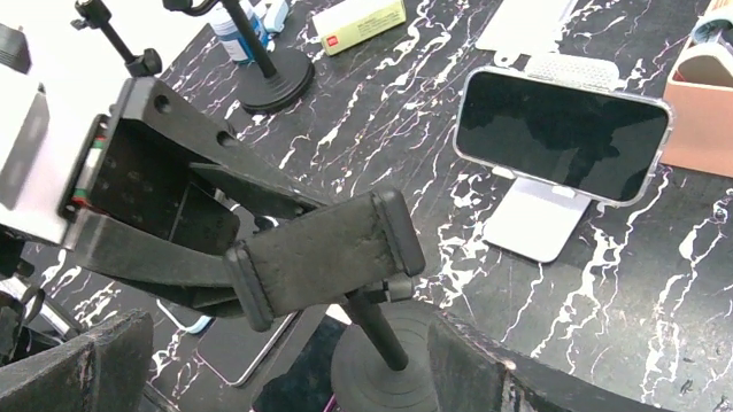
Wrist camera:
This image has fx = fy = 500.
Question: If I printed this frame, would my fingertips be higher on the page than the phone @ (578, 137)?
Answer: no

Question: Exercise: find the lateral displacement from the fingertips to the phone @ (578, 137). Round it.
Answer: right by 8 inches

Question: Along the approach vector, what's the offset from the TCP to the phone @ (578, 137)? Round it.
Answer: approx. 9 inches

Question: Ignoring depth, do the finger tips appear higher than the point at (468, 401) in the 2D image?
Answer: yes

